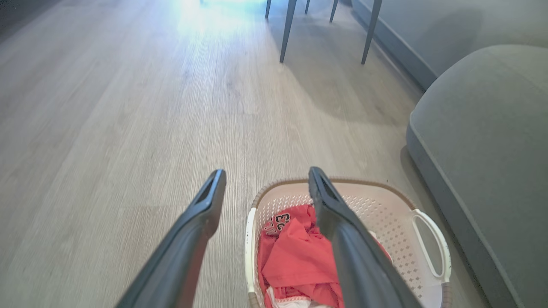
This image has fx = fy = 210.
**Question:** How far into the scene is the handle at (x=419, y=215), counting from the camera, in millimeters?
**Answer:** Roughly 358 millimeters.

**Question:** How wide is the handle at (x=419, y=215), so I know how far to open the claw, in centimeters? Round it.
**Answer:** Best guess: 4 centimeters.

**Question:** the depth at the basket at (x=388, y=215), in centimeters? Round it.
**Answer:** Looks like 41 centimeters.

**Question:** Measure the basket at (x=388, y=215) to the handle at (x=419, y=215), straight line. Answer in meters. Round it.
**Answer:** That's roughly 0.06 meters.

